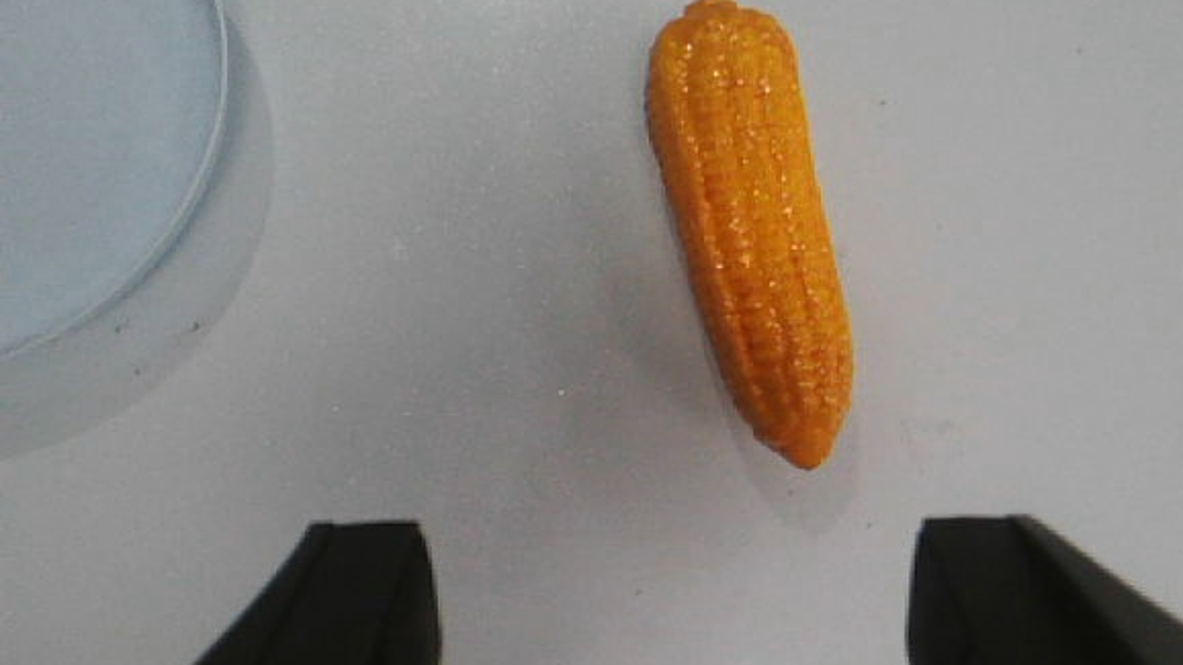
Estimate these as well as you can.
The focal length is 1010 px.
Query: If a crop mistakenly cut the part of the plate at x=111, y=17 out of the photo, which half was removed, right or left?
1) left
2) right
Result: 1
Query: Which way, right or left, is the wrong direction to pan the camera to centre the plate at x=111, y=17?
1) right
2) left
Result: 1
